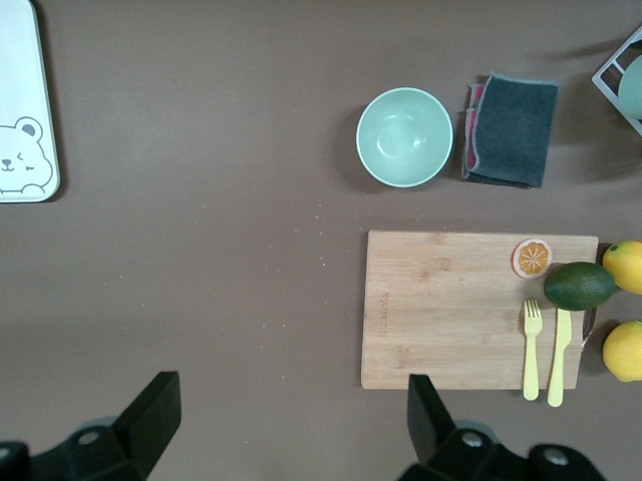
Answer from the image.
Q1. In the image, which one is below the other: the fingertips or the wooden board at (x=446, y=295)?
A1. the fingertips

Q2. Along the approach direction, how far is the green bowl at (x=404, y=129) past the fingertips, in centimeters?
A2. 37.3 centimeters

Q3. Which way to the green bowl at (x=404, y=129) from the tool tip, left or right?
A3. right

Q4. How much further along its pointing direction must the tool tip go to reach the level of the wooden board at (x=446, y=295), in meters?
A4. 0.387 meters

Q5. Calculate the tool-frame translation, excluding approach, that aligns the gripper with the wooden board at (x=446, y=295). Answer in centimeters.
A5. right: 19.2 centimeters, then down: 6.2 centimeters

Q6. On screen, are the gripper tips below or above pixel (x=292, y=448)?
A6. above

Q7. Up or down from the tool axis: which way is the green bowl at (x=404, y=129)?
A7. up

